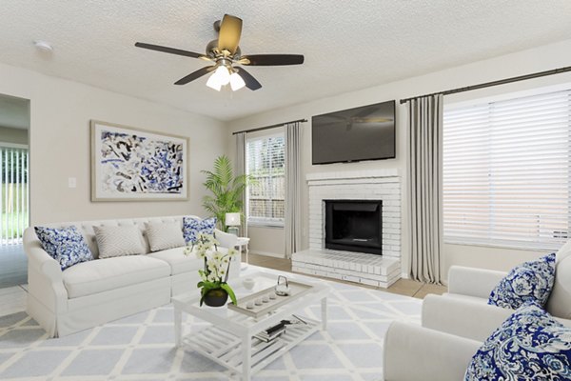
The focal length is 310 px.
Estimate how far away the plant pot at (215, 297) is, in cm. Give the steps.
Edges: (202, 296), (228, 296)
Actual size: about 16.7 cm
Size in pixels = 228 - 202 = 26 px
Distance from the camera = focal length * actual size / size in pixels = 310 * 16.7 / 26 = 199.1 cm
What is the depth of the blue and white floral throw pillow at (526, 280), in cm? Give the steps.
Edges: (491, 290), (552, 290)
Actual size: about 29.5 cm
Size in pixels = 552 - 491 = 61 px
Distance from the camera = focal length * actual size / size in pixels = 310 * 29.5 / 61 = 149.9 cm
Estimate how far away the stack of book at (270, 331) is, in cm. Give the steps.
Edges: (259, 340), (291, 322)
Actual size: about 26.7 cm
Size in pixels = sqrt((291 - 259)^2 + (340 - 322)^2) = 37 px
Distance from the camera = focal length * actual size / size in pixels = 310 * 26.7 / 37 = 223.7 cm
